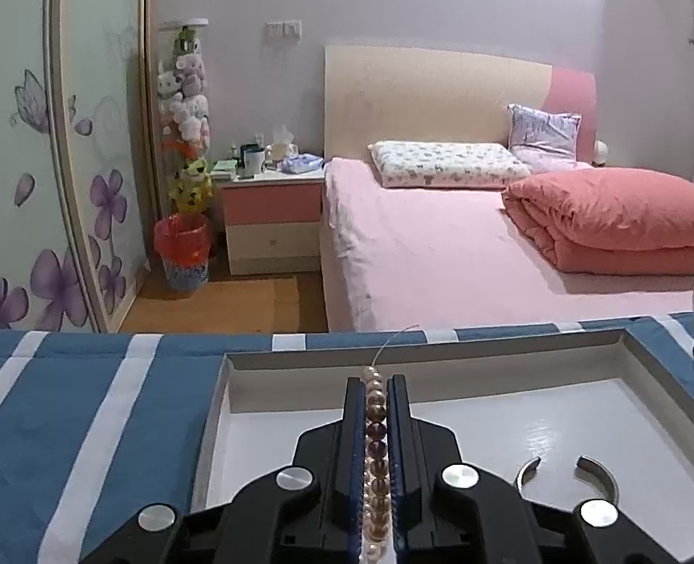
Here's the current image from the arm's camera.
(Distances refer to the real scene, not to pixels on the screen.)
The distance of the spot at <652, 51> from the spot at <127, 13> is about 2.86 metres.
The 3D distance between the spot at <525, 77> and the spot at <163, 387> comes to 2.25 metres.
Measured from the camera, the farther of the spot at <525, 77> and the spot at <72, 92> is the spot at <525, 77>.
